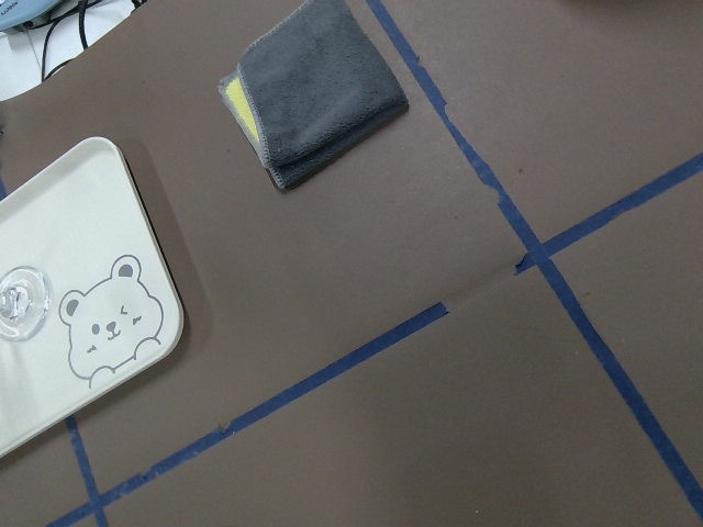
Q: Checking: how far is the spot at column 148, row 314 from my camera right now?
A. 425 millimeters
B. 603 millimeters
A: A
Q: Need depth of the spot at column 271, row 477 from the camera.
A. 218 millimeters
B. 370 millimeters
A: B
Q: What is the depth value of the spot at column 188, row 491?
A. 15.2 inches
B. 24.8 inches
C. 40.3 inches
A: A
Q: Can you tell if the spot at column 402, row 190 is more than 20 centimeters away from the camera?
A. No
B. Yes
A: B
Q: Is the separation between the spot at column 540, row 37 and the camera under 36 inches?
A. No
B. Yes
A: B
